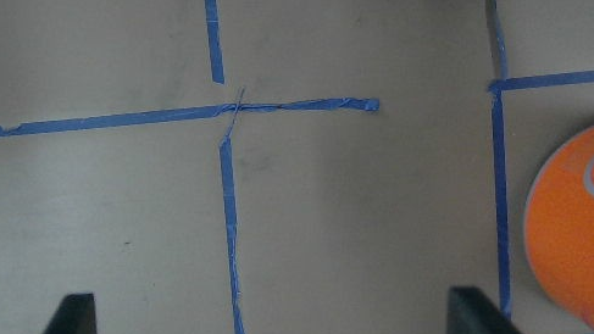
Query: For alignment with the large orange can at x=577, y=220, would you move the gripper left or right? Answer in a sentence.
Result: Measured against the claw, the large orange can at x=577, y=220 lies right.
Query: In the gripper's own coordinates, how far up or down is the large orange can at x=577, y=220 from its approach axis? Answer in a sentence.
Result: The up/down move of the end effector in its own frame that lines it up with the large orange can at x=577, y=220 is 6.0 cm down.
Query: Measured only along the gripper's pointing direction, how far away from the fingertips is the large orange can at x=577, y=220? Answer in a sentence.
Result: The gripper's remaining advance to be level with the large orange can at x=577, y=220 is 25.7 cm.
